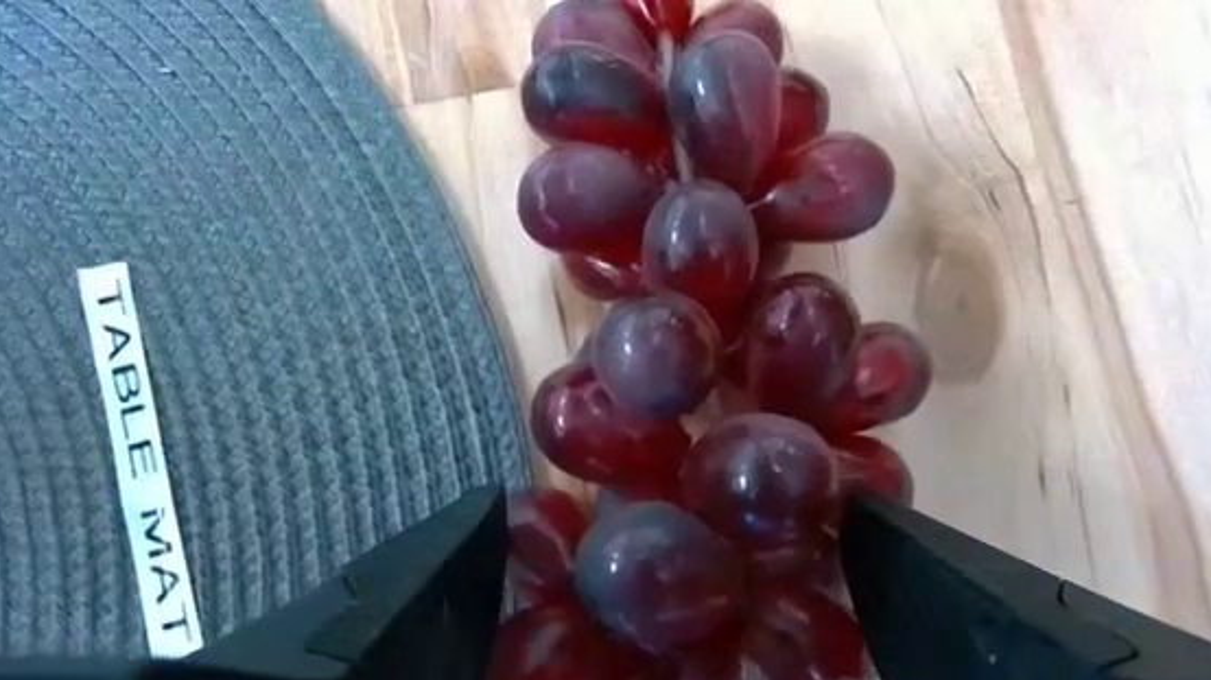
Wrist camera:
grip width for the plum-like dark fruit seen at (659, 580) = 20 mm
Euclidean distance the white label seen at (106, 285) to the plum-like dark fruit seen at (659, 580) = 117 mm
